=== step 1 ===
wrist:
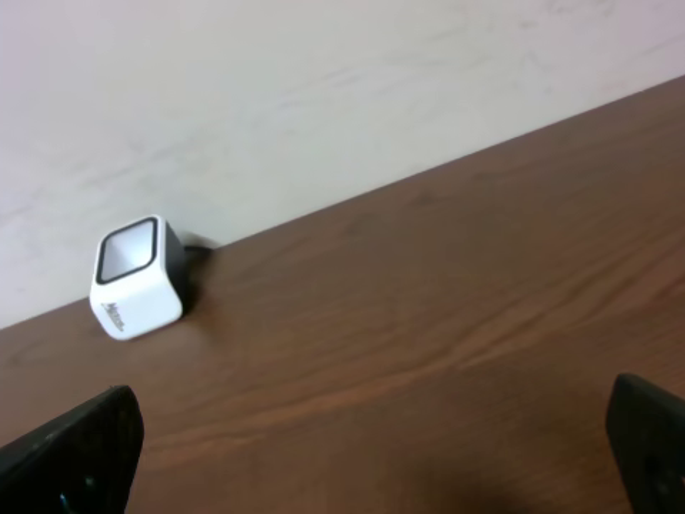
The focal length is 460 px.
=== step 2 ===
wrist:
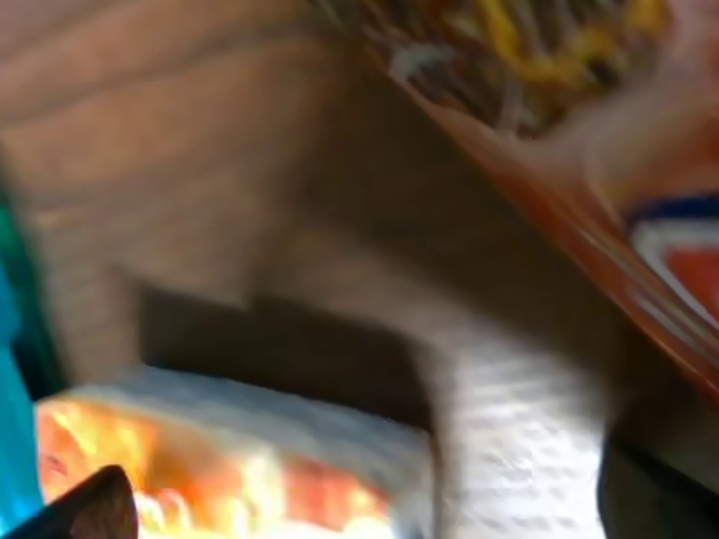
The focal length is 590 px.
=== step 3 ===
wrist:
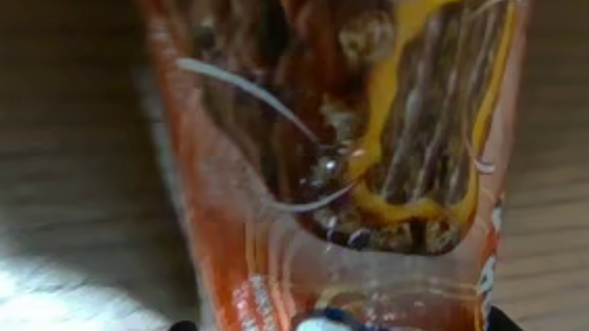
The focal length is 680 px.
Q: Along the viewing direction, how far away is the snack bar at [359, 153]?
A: Along the camera's viewing axis, the snack bar at [359, 153] is 6.2 centimeters out.
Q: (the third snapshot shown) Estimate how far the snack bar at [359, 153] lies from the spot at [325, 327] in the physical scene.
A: In the real scene, the spot at [325, 327] and the snack bar at [359, 153] are separated by 2.2 centimeters, point to point.
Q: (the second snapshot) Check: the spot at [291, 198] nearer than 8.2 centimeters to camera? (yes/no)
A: no
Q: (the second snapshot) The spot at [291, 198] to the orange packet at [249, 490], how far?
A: In the real scene, the spot at [291, 198] and the orange packet at [249, 490] are separated by 5.0 centimeters, point to point.
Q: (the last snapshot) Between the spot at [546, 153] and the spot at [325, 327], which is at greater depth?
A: Looking at the spot at [546, 153] and the spot at [325, 327], the one further back is the spot at [546, 153].
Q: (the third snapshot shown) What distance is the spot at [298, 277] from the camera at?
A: The camera depth at the spot at [298, 277] is 7.1 centimeters.
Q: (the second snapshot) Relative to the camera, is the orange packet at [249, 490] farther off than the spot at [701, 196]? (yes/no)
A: yes
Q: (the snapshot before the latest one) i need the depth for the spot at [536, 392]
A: The spot at [536, 392] lies at roughly 9.4 centimeters from the camera.
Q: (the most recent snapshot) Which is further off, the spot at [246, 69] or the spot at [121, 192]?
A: Of the pair the spot at [246, 69] and the spot at [121, 192], the one farther out is the spot at [121, 192].
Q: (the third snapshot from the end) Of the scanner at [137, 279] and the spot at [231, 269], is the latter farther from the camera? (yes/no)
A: yes
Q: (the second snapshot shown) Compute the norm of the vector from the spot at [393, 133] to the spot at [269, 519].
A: The direct distance between the spot at [393, 133] and the spot at [269, 519] works out to 6.4 centimeters.
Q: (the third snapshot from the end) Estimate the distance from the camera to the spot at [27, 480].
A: The spot at [27, 480] appears at a camera distance of 6.8 centimeters.
